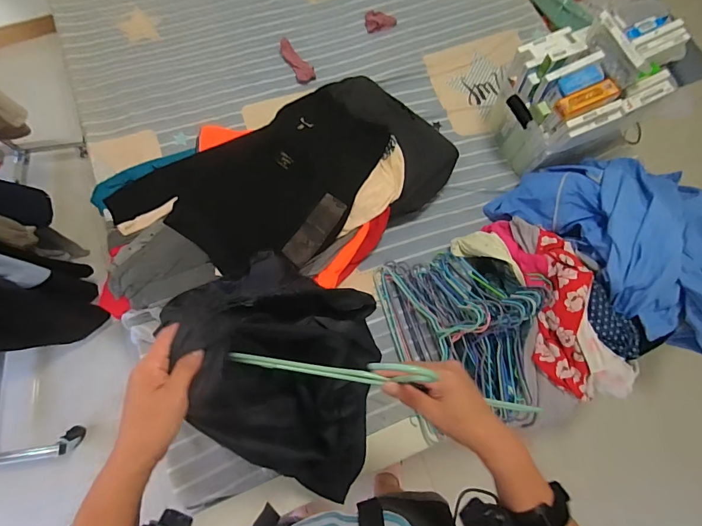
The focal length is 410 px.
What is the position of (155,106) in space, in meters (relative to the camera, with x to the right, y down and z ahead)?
(-0.593, -0.475, 1.247)

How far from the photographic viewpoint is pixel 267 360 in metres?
0.464

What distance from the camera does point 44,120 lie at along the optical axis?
163.5 centimetres

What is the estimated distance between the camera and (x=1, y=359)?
1365 millimetres

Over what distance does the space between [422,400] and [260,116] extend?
3.485 feet

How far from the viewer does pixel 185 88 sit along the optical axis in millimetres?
1261

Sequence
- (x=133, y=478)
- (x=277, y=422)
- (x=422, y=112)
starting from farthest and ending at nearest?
(x=422, y=112) > (x=277, y=422) > (x=133, y=478)

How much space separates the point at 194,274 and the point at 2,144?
1.084 metres

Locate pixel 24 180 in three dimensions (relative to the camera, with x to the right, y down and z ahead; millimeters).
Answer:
(-1260, -317, 1593)

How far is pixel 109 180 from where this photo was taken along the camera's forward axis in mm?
1146

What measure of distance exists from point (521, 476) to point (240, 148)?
1.037 meters

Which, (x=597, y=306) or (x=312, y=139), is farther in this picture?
(x=312, y=139)

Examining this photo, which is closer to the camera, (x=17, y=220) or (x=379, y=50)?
(x=17, y=220)

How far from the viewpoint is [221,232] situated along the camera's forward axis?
1.055m

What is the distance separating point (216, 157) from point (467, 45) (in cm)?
88.8

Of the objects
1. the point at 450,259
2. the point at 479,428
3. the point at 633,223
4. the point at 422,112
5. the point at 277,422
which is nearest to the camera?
the point at 479,428

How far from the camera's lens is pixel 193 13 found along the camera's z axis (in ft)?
4.505

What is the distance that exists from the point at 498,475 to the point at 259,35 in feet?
4.562

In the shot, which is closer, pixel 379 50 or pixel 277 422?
pixel 277 422

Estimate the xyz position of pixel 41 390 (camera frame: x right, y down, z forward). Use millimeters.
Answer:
(-1058, 438, 1404)

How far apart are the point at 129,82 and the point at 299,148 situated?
629 mm

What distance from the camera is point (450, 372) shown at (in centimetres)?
42.5

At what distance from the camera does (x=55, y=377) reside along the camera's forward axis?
1.427m
